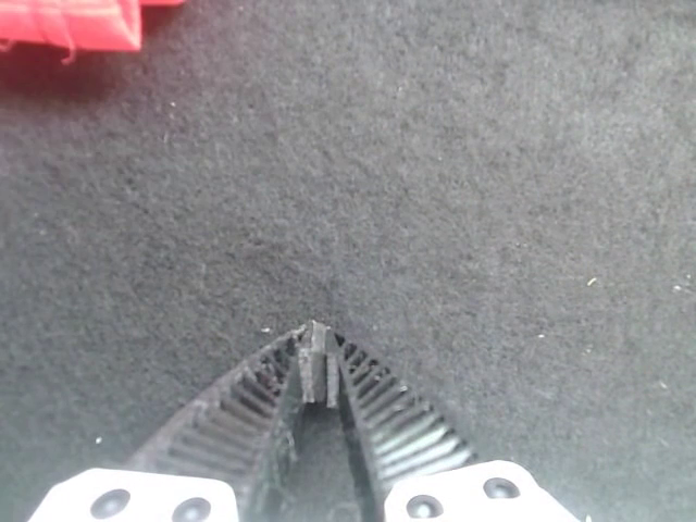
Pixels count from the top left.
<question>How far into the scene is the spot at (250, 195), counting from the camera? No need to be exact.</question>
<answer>Seen from the camera, the spot at (250, 195) lies at a depth of 12 centimetres.</answer>
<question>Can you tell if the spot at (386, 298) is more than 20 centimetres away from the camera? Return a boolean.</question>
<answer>False</answer>
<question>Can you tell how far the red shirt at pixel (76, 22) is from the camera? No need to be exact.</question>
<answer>The red shirt at pixel (76, 22) has a depth from the camera of 11 centimetres.</answer>
